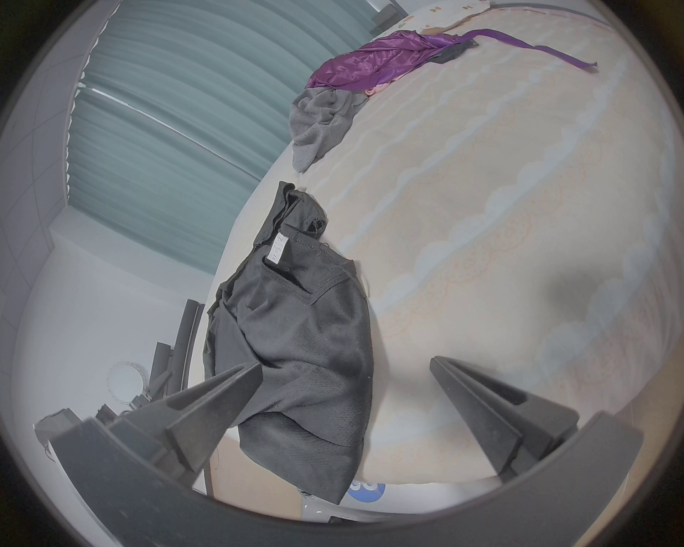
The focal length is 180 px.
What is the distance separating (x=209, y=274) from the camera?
2276mm

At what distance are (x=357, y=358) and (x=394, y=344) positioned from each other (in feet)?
0.088

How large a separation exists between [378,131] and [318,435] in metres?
0.342

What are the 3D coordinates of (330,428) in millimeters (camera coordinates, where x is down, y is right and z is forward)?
(102, -8, 99)

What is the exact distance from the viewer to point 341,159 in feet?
0.876

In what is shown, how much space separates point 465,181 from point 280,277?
19.9cm

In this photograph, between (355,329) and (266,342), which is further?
(266,342)

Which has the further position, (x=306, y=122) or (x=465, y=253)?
(x=306, y=122)

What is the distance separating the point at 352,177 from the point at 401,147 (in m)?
0.071

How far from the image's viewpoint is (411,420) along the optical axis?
0.080 metres

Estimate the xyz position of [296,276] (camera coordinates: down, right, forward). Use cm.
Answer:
(0.4, -5.2, 20.9)

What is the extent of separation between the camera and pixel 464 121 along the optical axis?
0.394ft

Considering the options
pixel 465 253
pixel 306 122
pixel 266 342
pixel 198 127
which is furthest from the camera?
pixel 198 127

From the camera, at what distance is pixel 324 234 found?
212 mm

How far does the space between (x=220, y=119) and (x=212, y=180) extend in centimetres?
56.3

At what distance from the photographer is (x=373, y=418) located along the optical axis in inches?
3.71

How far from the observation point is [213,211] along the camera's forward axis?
1650mm

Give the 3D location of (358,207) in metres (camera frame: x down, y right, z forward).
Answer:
(-0.068, 0.017, 0.184)

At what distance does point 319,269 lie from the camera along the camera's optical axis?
7.31 inches

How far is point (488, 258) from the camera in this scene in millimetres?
82

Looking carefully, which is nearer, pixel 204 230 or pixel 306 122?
pixel 306 122

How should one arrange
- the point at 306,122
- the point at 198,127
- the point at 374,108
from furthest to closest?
the point at 198,127 > the point at 306,122 > the point at 374,108

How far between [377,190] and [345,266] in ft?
0.278
